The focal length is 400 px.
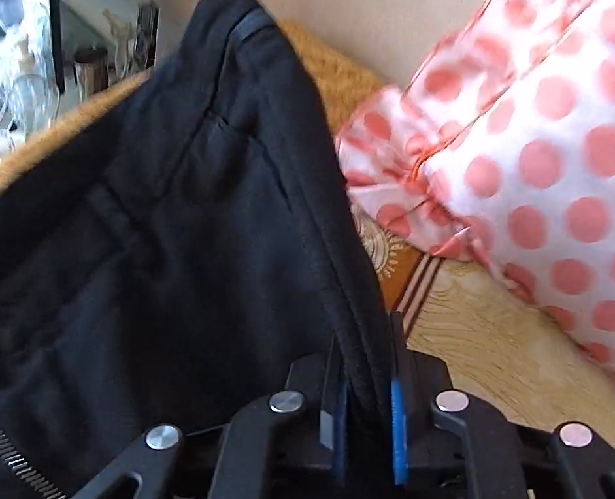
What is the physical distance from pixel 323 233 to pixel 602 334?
230 millimetres

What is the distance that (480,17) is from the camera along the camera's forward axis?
226 mm

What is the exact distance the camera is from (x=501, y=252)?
0.236 meters

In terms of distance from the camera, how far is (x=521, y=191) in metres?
0.206

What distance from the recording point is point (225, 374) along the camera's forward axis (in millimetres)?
136

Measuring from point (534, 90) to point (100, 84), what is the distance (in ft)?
1.838

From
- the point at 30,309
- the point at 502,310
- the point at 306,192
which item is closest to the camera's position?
the point at 306,192

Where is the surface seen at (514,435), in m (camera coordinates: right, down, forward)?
(0.037, 0.035, 0.061)

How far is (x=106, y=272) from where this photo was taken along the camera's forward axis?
0.455 ft

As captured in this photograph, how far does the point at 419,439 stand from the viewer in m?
0.069

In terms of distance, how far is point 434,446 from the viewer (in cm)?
6.7

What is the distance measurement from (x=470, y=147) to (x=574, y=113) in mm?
72

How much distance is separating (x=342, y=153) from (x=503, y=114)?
0.356 ft

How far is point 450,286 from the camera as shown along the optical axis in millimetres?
243

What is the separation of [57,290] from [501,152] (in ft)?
0.771

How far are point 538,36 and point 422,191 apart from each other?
133mm

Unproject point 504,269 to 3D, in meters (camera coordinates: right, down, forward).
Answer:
(0.129, 0.014, 0.242)

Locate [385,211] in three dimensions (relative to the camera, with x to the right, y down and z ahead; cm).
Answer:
(4.9, -2.4, 25.1)

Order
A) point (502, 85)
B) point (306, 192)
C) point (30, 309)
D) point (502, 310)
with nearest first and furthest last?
point (306, 192)
point (30, 309)
point (502, 85)
point (502, 310)

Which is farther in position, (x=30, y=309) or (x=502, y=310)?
(x=502, y=310)

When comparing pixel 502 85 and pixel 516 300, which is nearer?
pixel 502 85

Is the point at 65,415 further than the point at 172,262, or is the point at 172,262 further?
the point at 172,262

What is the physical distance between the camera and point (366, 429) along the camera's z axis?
0.295 ft
